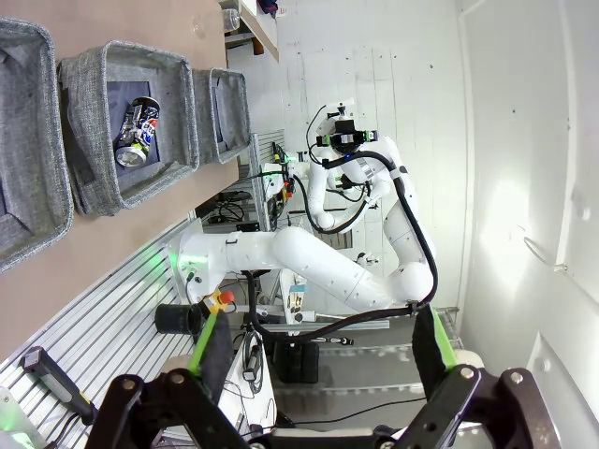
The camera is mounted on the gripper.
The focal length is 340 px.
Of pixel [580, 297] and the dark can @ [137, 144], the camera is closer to the dark can @ [137, 144].
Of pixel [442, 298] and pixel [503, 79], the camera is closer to pixel [503, 79].
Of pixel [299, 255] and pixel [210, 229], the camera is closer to pixel [299, 255].
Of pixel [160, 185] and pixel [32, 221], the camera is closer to pixel [32, 221].
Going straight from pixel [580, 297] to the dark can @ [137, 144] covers 2.27 m.
